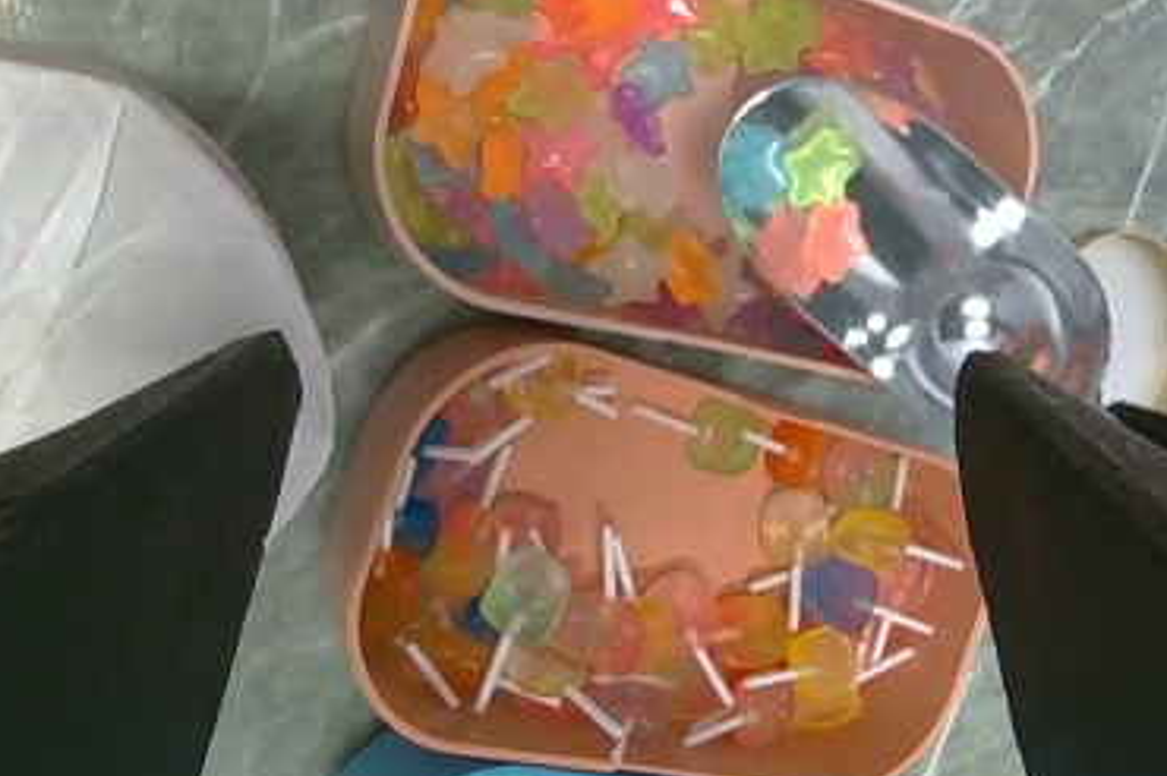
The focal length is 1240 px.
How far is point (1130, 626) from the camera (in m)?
0.094
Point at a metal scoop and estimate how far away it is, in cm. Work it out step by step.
Pixel: (941, 272)
Opposite edges: (836, 345), (989, 172)
Size in the image = sqrt((989 - 836)^2 + (345 - 172)^2) = 231 px
Real size ≈ 5.9 cm
Distance = focal length * real size / size in the image = 1240 * 5.9 / 231 = 31.7 cm
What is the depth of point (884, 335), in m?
0.307
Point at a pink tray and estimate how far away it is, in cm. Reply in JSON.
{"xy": [619, 468], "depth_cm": 34.6}
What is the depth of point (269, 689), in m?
0.315
